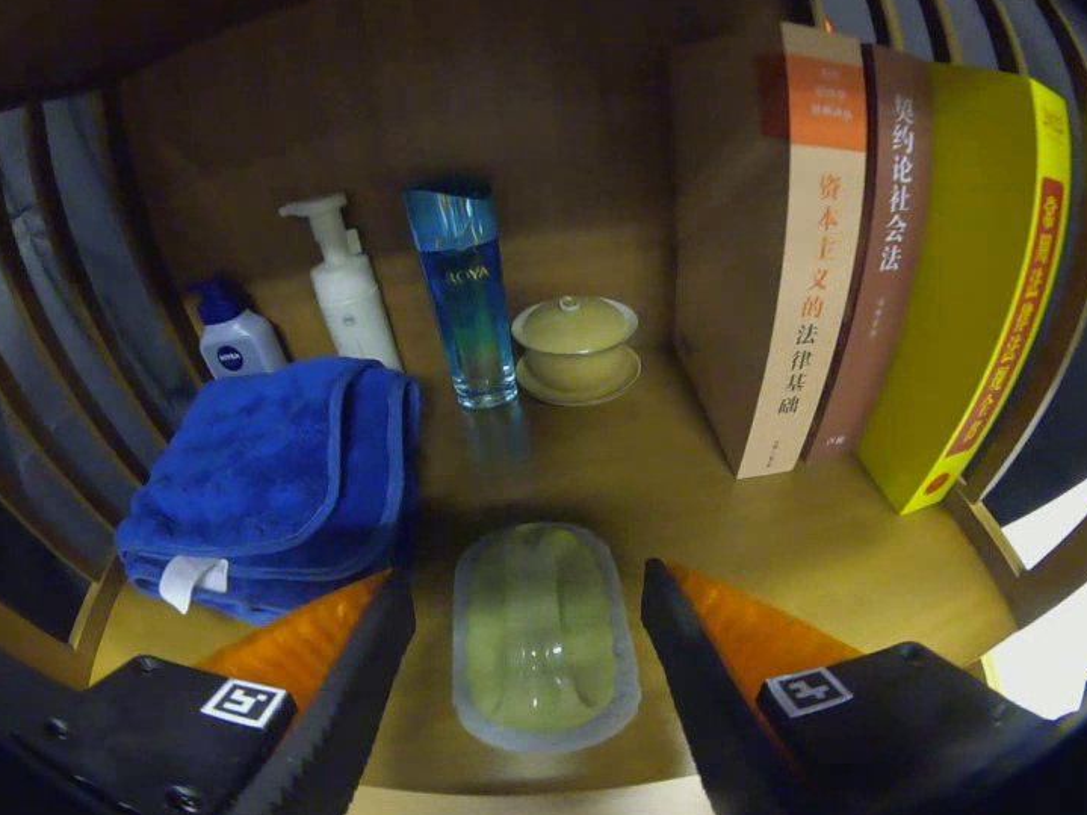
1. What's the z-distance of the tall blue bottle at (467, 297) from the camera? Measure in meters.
0.305 meters from the camera.
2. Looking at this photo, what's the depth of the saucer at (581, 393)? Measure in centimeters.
I'd say 33.9 centimeters.
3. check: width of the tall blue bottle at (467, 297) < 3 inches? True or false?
true
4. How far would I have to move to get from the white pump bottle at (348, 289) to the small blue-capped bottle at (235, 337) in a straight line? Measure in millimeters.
roughly 104 millimeters
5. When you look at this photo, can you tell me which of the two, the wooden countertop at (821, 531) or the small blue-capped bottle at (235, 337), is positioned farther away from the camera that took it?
I'd go with the small blue-capped bottle.
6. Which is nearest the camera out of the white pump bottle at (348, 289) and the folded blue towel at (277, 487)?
The folded blue towel is nearer.
